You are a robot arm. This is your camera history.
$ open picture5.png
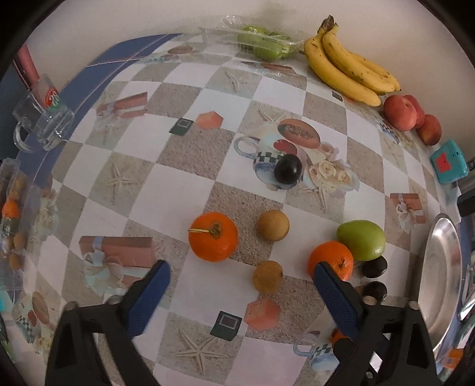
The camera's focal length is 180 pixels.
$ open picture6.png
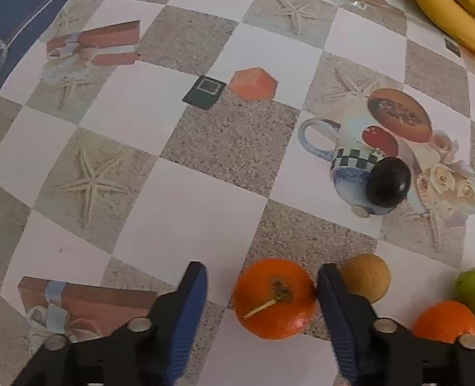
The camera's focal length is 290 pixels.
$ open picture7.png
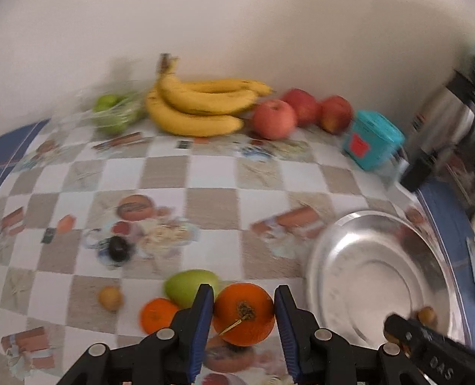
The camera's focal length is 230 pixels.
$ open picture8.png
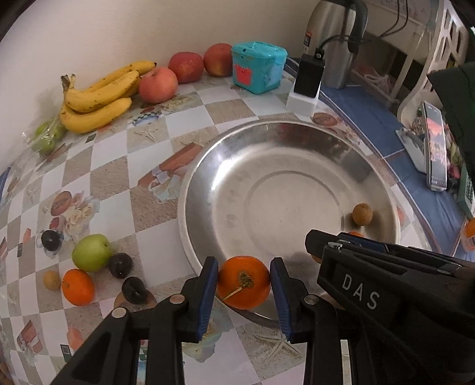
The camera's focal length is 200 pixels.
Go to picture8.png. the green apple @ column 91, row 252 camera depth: 14.5 cm
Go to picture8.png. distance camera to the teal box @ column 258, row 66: 27.9 cm
